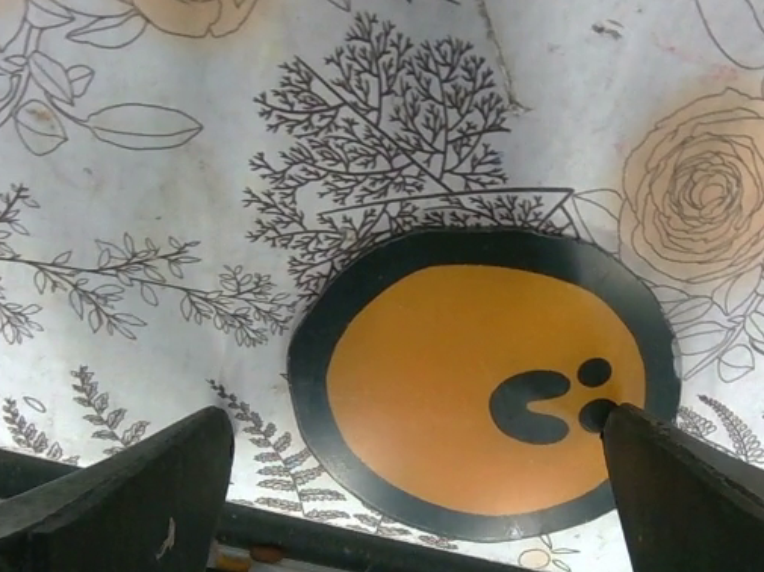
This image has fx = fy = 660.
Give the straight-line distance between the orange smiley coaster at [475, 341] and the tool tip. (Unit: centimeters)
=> 2.3 cm
